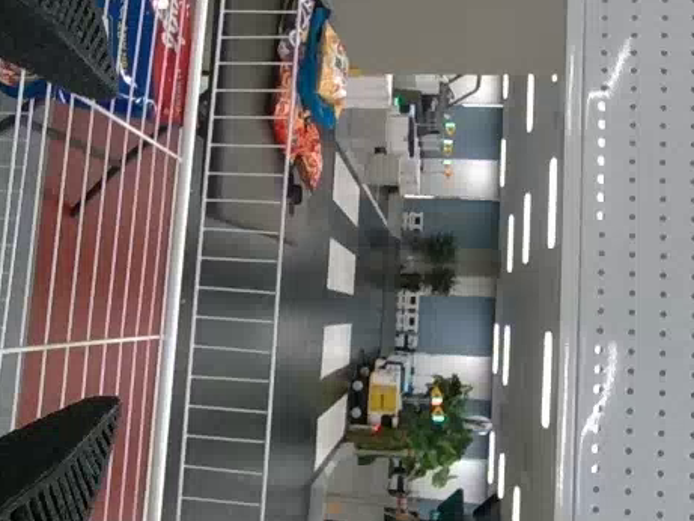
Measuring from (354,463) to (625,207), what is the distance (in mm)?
7199

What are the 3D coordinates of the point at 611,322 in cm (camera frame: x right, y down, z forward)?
(21.9, 5.2, 48.7)

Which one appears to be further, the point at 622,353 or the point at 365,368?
the point at 365,368

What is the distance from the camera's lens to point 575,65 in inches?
19.89

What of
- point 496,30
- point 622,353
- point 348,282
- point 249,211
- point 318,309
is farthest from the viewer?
point 348,282

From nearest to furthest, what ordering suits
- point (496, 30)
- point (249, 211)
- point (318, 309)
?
point (249, 211) < point (496, 30) < point (318, 309)

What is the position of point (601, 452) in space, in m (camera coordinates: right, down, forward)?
(0.207, 0.157, 0.483)

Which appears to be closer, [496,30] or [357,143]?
[496,30]

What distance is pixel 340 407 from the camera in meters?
6.924

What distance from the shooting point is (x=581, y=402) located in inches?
19.17

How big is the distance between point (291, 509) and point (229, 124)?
4472 mm

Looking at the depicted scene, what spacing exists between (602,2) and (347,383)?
6.869 metres

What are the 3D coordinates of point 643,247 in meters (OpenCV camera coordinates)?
(0.246, -0.011, 0.486)

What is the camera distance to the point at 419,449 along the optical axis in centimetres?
771.0

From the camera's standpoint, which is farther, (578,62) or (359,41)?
(359,41)

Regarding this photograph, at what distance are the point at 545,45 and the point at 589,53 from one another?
66.27 inches

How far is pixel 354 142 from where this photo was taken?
21.287ft

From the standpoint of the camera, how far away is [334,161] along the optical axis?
6189 millimetres

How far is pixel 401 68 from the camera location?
2309 millimetres

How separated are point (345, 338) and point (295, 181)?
5.448 meters

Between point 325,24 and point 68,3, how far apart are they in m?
1.494

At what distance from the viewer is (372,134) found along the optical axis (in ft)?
21.209

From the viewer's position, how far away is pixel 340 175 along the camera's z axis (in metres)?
6.477
